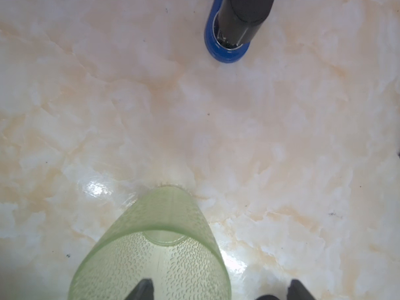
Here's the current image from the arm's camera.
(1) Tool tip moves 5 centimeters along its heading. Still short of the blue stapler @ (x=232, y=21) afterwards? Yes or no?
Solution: yes
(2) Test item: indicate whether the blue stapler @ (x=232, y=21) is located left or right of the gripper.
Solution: right
